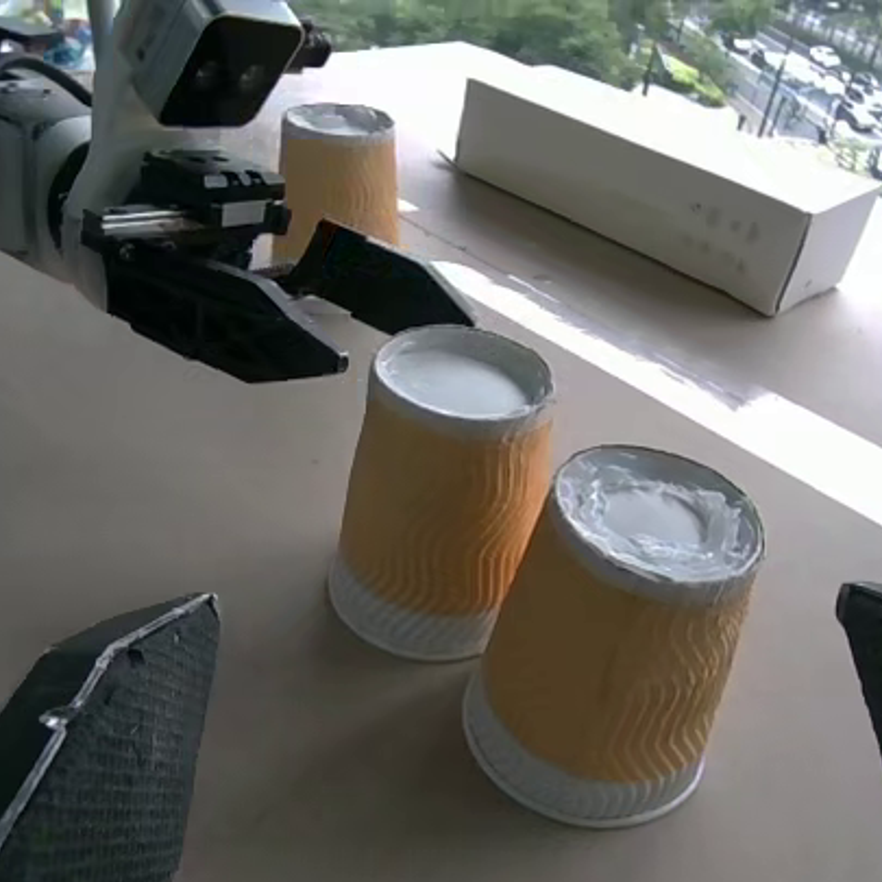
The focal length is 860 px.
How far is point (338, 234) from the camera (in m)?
0.308
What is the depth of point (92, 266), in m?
0.278
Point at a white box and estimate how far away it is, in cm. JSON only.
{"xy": [671, 192], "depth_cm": 51.3}
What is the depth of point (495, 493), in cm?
25.1
